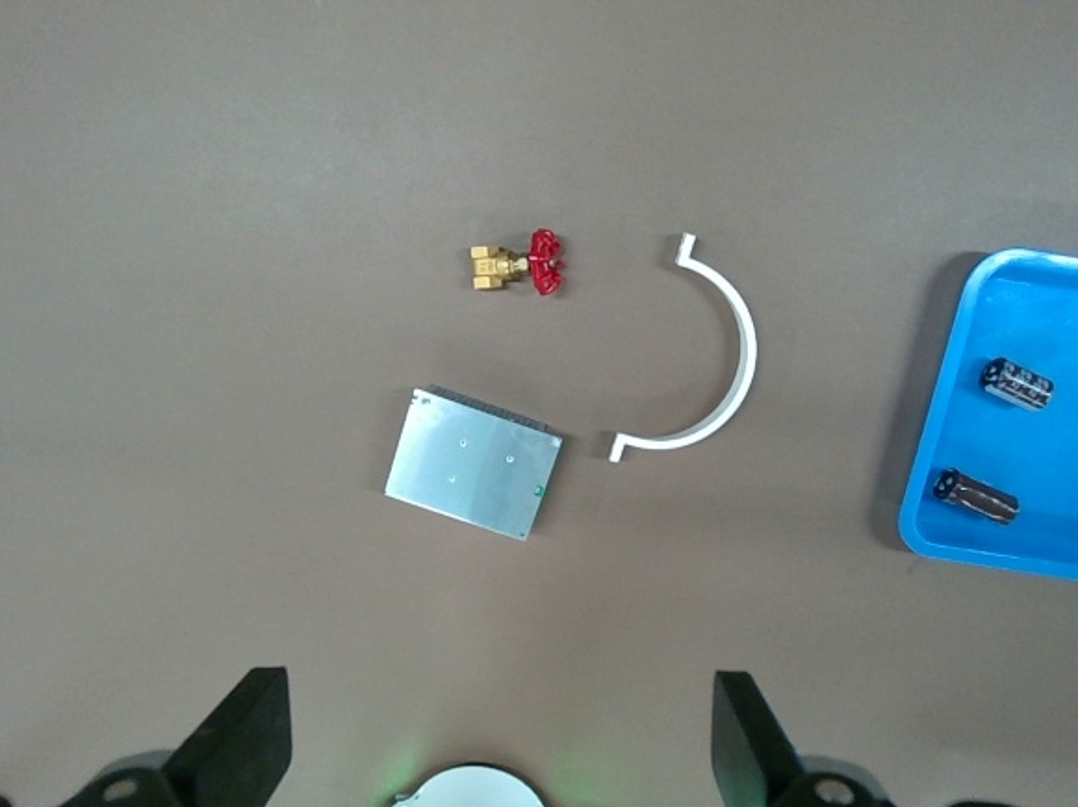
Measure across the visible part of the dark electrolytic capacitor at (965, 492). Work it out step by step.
Real size ≈ 7.1 cm
Edge pixels: (937, 479), (1016, 516)
Apparent size = √((1016 − 937)² + (516 − 479)²) = 87 px
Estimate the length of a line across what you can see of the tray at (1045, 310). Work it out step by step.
Real size ≈ 26.3 cm
Edge pixels: (1013, 568), (1060, 256)
Apparent size = √((1060 − 1013)² + (568 − 256)²) = 316 px
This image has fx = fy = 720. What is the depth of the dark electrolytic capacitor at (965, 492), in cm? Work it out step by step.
Distance = focal length × real size / apparent size = 720 × 7.1 / 87 = 58.8 cm
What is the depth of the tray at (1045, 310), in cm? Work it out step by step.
Distance = focal length × real size / apparent size = 720 × 26.3 / 316 = 59.9 cm
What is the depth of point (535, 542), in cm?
66.6
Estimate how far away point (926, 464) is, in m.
0.597
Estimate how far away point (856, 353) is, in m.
0.611
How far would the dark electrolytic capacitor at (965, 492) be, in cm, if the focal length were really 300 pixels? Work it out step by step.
Distance = focal length × real size / apparent size = 300 × 7.1 / 87 = 24.5 cm
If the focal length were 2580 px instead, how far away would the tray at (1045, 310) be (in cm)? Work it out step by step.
Distance = focal length × real size / apparent size = 2580 × 26.3 / 316 = 214.7 cm
